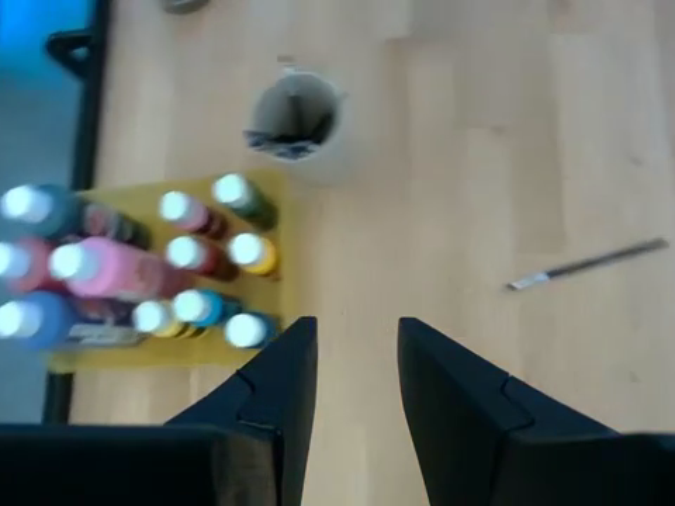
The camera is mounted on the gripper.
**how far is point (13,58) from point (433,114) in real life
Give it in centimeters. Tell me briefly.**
The direct distance between point (433,114) and point (13,58) works out to 195.7 cm.

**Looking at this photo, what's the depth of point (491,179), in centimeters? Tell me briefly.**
The depth of point (491,179) is 46.3 cm.

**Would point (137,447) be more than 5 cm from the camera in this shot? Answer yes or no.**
No

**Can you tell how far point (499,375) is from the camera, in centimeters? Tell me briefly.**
The depth of point (499,375) is 7.6 cm.

